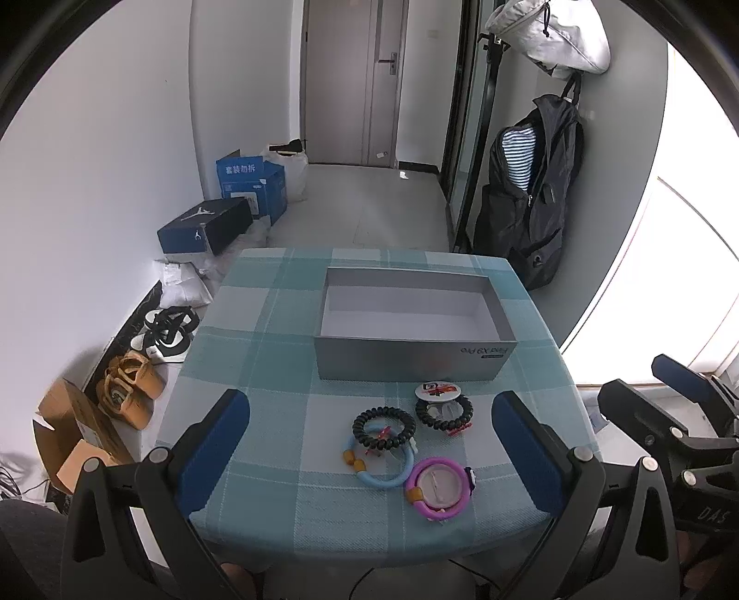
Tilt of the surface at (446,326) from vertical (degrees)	89
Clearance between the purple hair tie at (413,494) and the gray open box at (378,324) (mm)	79
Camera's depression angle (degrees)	43
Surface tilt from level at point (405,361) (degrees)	90
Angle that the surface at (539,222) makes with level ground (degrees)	83
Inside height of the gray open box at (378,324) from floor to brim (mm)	60
